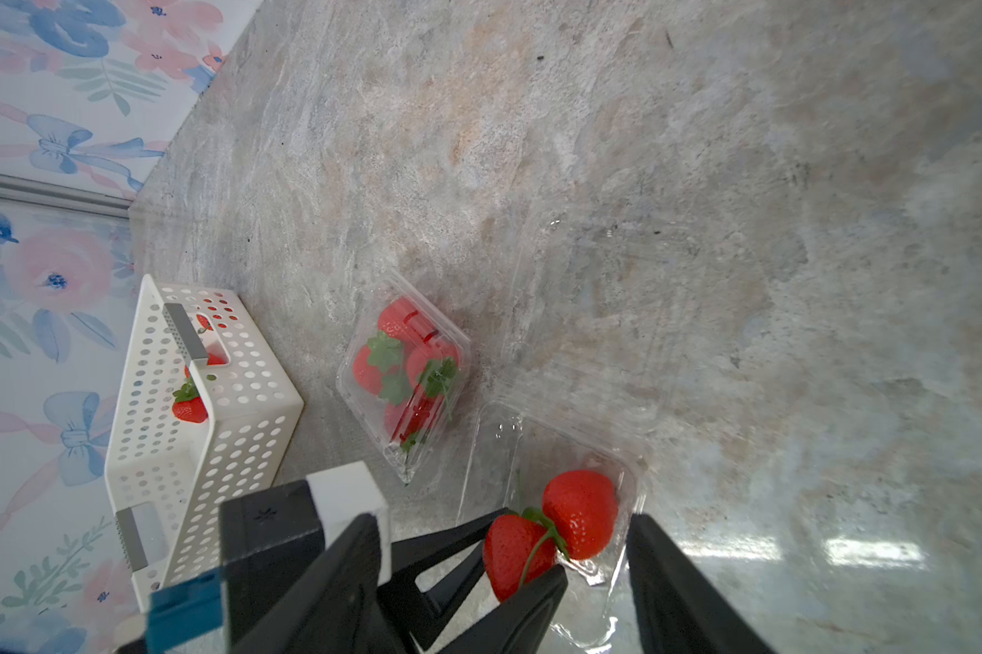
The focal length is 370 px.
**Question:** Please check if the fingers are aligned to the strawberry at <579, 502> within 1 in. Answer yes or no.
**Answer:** No.

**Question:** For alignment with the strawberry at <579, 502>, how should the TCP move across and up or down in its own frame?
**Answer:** 3.5 cm to the right / 7.5 cm down.

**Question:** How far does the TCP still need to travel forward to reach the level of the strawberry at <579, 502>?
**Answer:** 7.0 cm.

